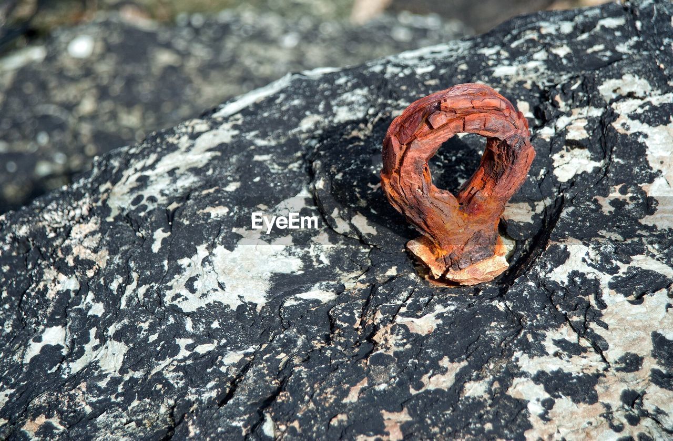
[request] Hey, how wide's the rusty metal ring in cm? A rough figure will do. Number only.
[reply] 9
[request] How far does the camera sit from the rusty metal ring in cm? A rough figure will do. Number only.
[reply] 60
